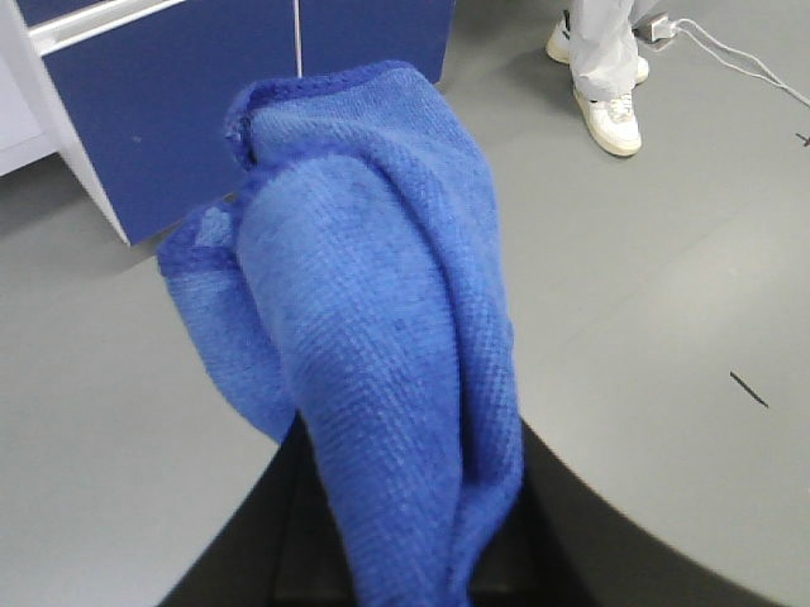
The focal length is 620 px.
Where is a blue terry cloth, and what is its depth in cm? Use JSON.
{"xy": [338, 296], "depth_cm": 9.6}
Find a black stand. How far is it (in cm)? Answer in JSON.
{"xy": [276, 555], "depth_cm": 7.7}
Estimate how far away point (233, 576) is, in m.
0.07
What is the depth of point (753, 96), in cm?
175.5
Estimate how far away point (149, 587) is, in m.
0.93
